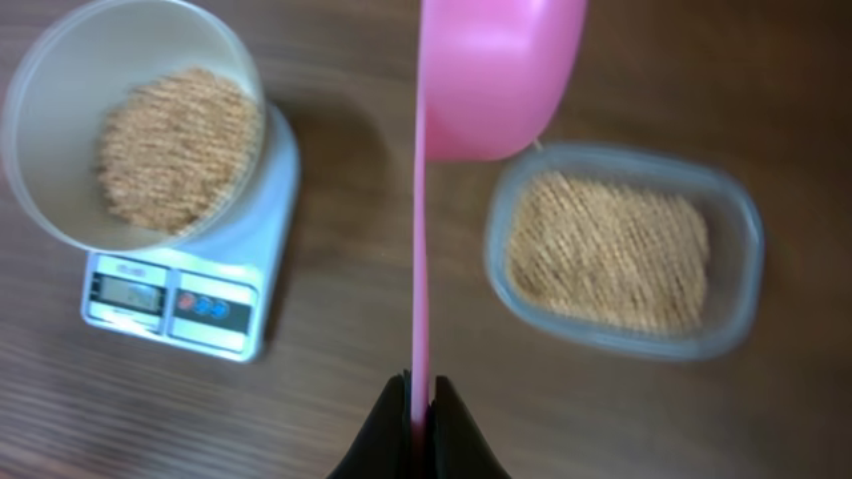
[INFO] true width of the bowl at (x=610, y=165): 16.6 centimetres.
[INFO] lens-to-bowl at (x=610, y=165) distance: 27.7 centimetres.
